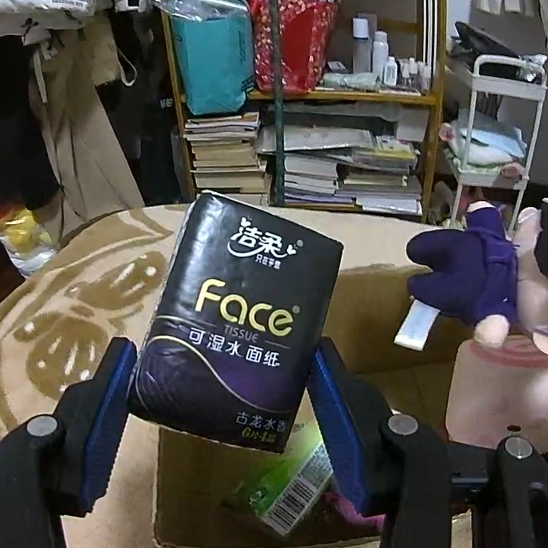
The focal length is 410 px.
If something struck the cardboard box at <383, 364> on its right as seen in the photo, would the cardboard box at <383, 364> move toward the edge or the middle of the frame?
The middle

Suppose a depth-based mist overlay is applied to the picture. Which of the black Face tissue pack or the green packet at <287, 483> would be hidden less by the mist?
The black Face tissue pack

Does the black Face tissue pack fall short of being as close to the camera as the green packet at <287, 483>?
No

